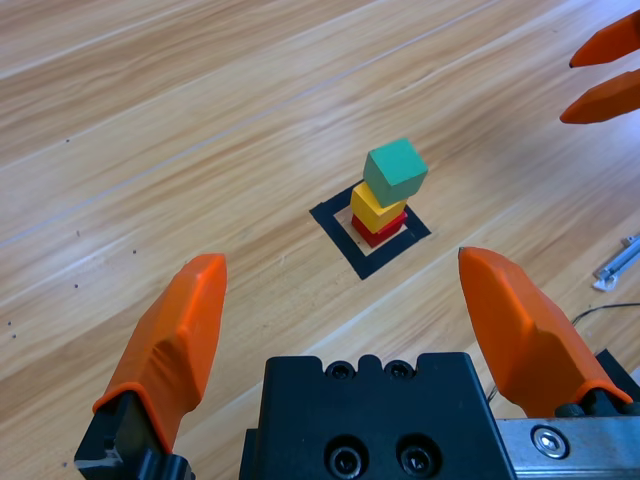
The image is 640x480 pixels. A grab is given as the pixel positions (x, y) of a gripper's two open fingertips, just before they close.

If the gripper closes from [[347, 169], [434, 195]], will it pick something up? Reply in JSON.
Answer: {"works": true}

